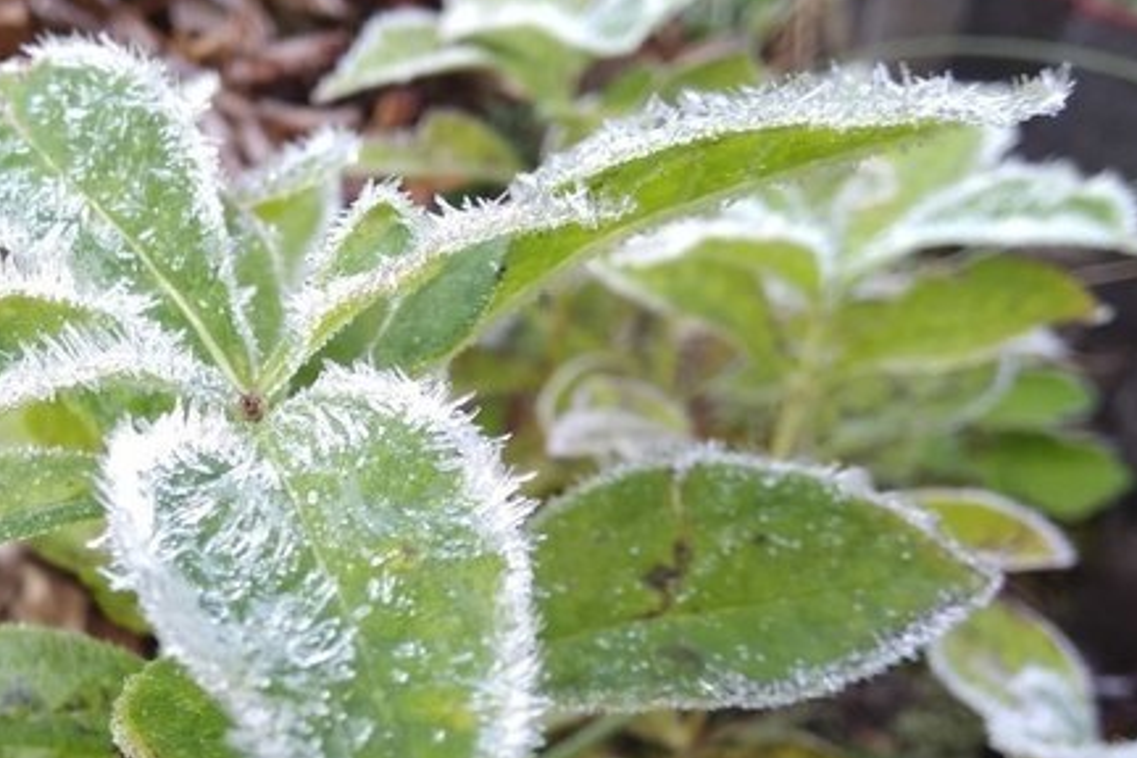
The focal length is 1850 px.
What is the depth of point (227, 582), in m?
0.142
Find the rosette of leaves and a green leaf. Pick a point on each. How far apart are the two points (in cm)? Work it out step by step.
Rosette of leaves: pixel (880, 322), depth ≈ 26.2 cm
Green leaf: pixel (654, 185), depth ≈ 15.5 cm
Difference in the image plane ≈ 5.1 cm
Depth difference = 26.2 - 15.5 = 10.7 cm
Straight-line distance = √(difference in the image plane² + depth difference²) = √(5.1² + 10.7²) = 11.9 cm
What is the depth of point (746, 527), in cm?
18.0
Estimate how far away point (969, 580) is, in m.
0.173
